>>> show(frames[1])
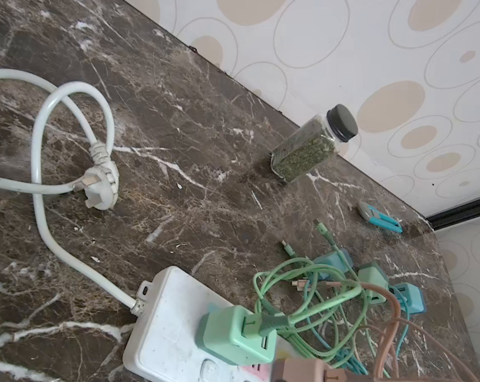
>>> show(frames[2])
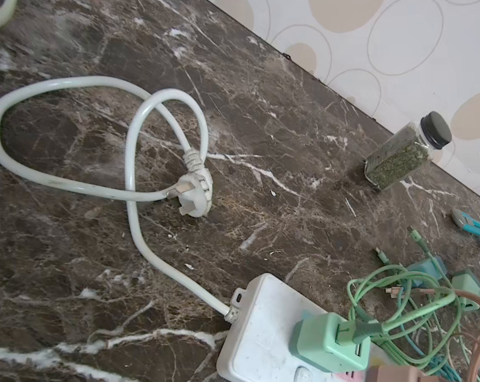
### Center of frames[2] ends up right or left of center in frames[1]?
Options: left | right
left

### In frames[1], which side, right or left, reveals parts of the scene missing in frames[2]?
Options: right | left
right

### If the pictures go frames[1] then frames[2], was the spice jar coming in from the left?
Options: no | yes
yes

